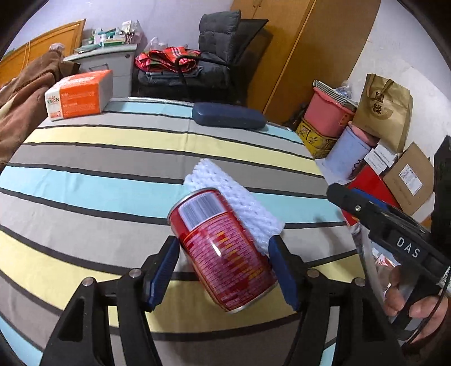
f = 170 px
Could you tell me the width of the tilted red can? Answer in inches.
1.7

